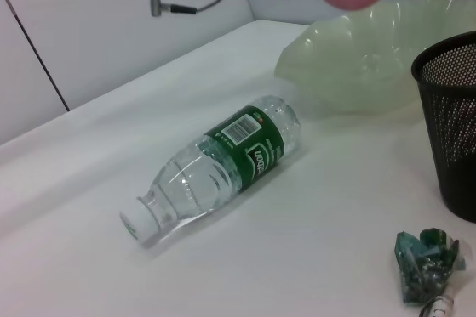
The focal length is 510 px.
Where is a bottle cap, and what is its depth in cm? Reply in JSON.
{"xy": [139, 221], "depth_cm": 41.6}
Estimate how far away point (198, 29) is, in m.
0.957
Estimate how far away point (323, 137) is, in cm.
50.9
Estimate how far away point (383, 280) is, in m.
0.328
